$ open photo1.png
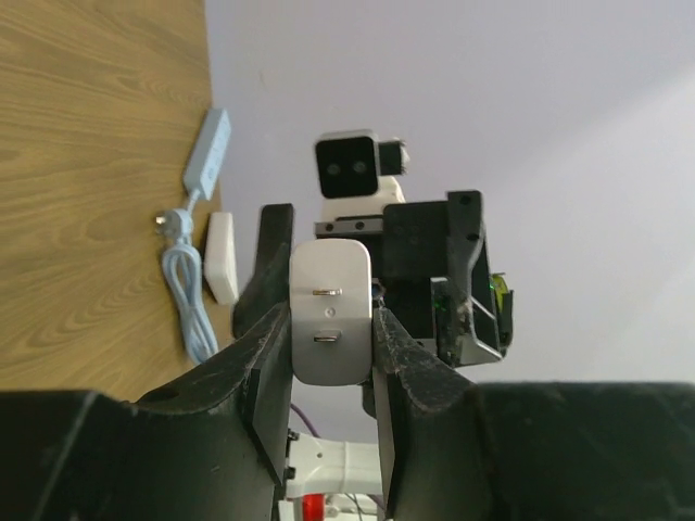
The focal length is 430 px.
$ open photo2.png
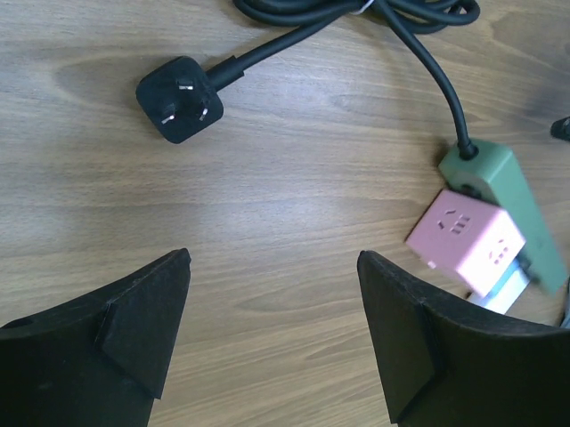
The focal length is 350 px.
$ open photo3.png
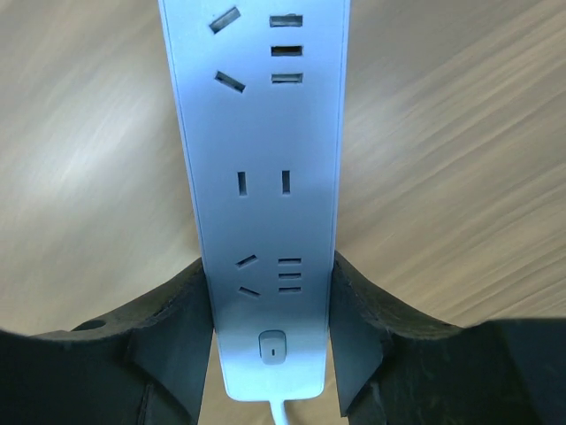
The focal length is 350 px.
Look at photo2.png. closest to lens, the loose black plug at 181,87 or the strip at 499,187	loose black plug
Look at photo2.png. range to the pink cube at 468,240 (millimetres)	269
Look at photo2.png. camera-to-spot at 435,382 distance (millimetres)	76
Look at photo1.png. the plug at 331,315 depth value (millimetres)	134
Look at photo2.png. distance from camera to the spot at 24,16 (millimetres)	150
